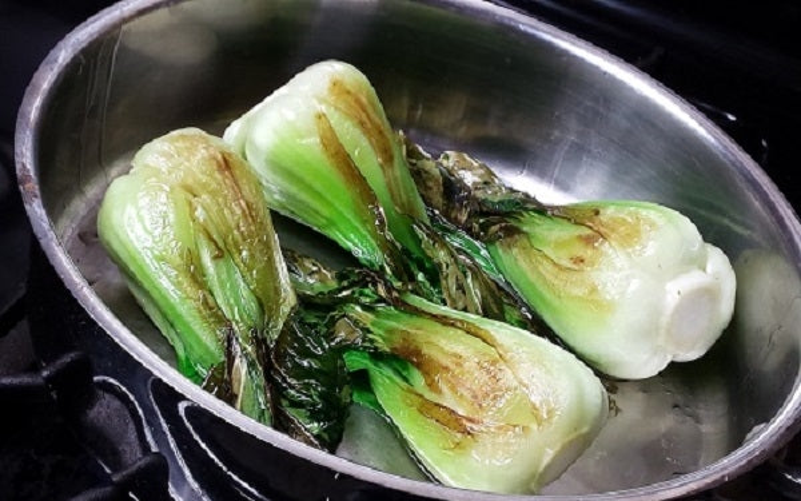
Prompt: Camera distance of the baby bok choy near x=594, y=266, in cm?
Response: It's 63 cm away.

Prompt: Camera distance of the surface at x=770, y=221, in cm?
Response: It's 66 cm away.

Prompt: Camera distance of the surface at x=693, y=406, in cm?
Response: It's 65 cm away.

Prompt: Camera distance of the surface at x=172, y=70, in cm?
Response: It's 70 cm away.

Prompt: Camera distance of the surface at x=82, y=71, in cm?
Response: It's 65 cm away.

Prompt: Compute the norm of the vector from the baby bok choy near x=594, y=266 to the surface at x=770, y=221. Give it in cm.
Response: They're about 8 cm apart.

